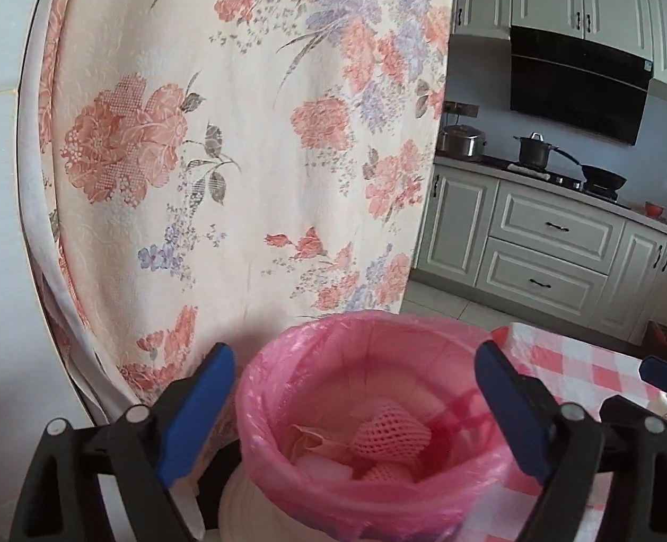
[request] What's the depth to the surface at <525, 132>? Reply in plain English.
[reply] Somewhere near 1.744 m.
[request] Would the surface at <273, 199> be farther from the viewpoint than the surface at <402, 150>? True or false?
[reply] false
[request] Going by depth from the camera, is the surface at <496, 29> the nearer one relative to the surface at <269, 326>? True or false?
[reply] false
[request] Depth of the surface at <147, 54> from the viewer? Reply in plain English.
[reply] Roughly 0.169 m from the viewpoint.
